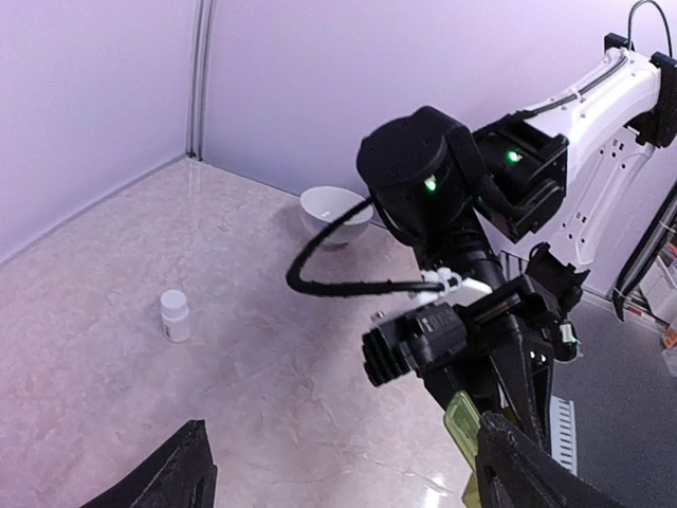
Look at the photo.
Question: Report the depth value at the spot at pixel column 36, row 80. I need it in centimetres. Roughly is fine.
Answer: About 37 centimetres.

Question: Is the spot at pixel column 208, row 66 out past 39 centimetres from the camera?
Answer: Yes.

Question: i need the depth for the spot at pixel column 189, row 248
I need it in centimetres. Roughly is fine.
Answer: About 54 centimetres.

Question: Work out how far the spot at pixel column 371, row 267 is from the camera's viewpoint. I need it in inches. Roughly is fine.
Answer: About 23 inches.

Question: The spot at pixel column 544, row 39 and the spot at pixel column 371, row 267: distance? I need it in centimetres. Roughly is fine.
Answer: About 49 centimetres.

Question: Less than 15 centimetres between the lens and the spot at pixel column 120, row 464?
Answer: No.

